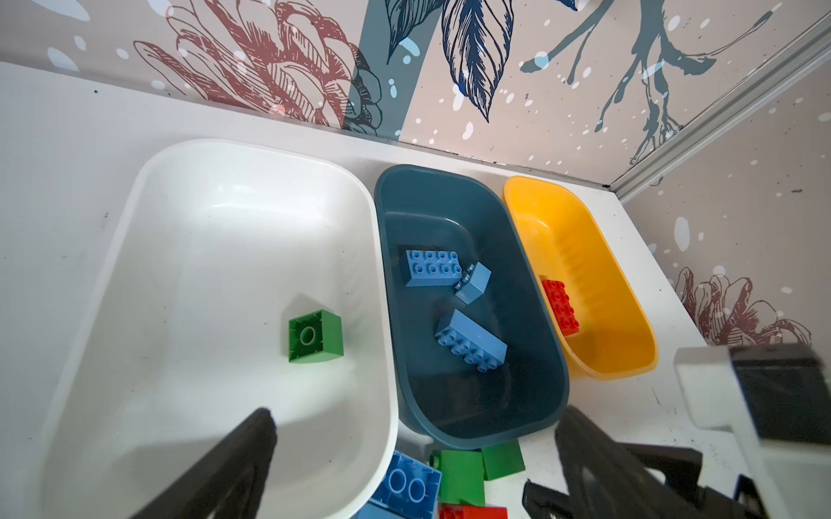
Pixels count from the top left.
- Which side of the yellow tub located at (613, 348) would you tap to send it away from the middle of the picture, right or left?
a. left b. right
- a
- To decrease the gap between the green brick located at (316, 334) and the blue brick located at (471, 343) by moving only the green brick located at (316, 334), do I sweep it right or left in the image?
a. left b. right
- b
- Looking through the wrist camera, on which side of the gripper would you not find the blue brick located at (471, 343): right or left?
a. right b. left
- b
- If arms enter from the left and right edges of the photo and the nearer arm always does the grasp, should the right arm take the white container located at (246, 245)?
a. no b. yes
- a
- From the camera's view, if a tape measure were pulled out from the gripper to reach the green brick located at (316, 334), which way would it extend, right or left?
a. left b. right
- a
